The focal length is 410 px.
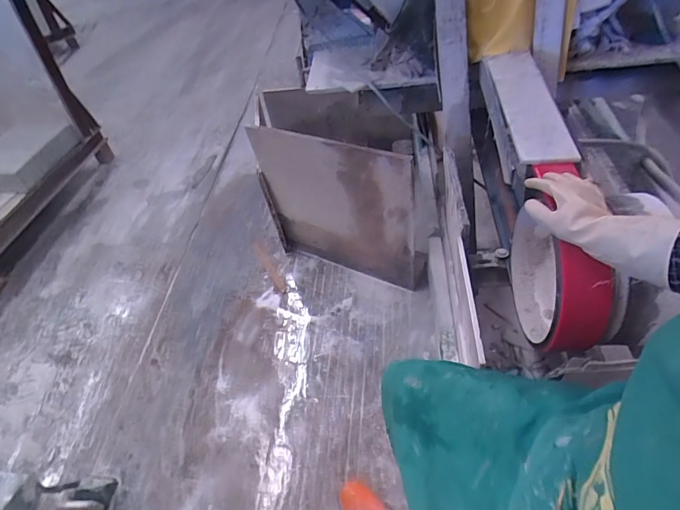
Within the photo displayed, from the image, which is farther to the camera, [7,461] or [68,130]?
[68,130]

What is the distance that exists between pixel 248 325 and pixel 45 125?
121.6 centimetres

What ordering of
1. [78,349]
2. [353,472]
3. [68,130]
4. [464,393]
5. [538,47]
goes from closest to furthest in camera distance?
[464,393] < [538,47] < [353,472] < [78,349] < [68,130]

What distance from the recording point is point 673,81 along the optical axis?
109.6 centimetres

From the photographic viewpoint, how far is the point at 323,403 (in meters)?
1.263

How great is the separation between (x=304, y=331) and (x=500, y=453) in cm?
96.7

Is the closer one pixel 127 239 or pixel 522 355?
pixel 522 355

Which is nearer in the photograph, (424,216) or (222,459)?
(222,459)

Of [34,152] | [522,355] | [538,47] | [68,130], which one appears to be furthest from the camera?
[68,130]

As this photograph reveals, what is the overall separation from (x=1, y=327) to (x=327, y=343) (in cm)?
123.1

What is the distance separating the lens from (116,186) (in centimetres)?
203.0

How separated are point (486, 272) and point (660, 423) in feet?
2.463

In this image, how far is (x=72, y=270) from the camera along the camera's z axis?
1.692 meters

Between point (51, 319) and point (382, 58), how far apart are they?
1486mm

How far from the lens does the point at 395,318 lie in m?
1.415

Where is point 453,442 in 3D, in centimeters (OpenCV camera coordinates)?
(15.7, 25.9, 57.0)

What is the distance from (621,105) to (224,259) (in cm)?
191.0

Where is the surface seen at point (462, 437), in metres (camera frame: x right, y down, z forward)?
(0.168, 0.250, 0.569)

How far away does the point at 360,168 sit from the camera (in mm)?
1114

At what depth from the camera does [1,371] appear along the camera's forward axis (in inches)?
56.19

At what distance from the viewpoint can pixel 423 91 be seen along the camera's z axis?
1.111 metres

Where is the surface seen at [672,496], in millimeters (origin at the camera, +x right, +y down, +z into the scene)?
(170, 123, 211)

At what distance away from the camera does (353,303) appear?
1478mm
